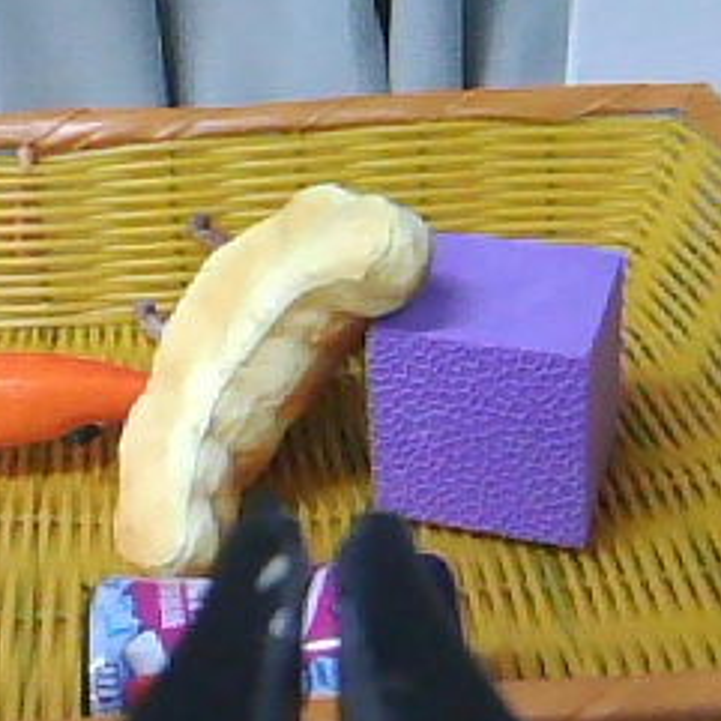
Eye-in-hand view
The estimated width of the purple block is 6.8cm.
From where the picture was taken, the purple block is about 37.4cm away.
